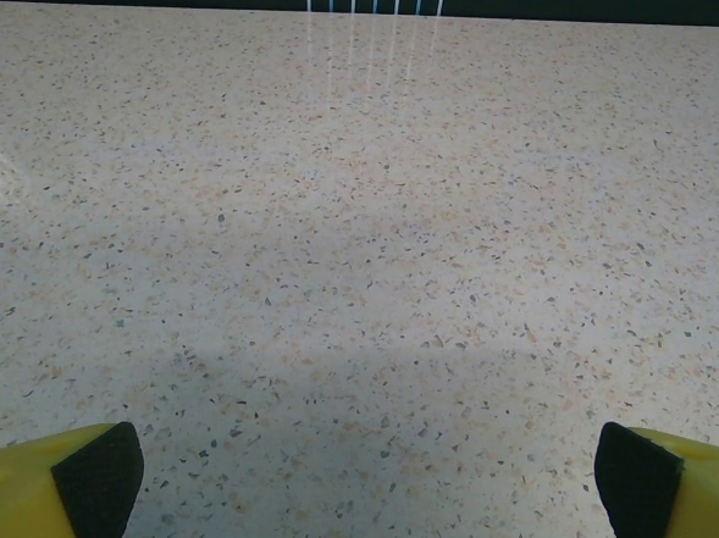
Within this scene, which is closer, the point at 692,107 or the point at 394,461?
the point at 394,461

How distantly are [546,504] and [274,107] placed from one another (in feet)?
0.848

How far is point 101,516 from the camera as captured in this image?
0.269ft

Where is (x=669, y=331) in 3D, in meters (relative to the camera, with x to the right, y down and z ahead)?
(0.136, 0.027, 0.206)

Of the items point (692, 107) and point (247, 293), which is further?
point (692, 107)

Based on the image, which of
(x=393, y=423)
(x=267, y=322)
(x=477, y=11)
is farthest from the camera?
(x=477, y=11)

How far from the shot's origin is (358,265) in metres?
0.220

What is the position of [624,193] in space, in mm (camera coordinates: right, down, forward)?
(150, -43, 267)

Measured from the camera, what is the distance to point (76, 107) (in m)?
0.289

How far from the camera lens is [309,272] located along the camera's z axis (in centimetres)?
21.6

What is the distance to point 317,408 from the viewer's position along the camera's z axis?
0.573ft

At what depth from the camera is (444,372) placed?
0.187m

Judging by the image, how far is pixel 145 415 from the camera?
0.169m

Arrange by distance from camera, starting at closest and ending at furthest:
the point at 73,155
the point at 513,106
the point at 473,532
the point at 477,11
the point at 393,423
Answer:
the point at 473,532, the point at 393,423, the point at 73,155, the point at 513,106, the point at 477,11

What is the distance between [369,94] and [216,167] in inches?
4.69

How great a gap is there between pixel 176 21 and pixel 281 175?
0.208m

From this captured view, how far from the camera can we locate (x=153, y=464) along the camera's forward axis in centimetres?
15.8

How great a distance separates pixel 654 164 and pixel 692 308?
4.38 inches

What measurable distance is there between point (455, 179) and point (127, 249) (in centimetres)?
17.2

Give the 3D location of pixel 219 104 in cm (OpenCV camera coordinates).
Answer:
(-8.8, -10.4, 30.0)

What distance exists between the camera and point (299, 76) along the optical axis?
328 millimetres
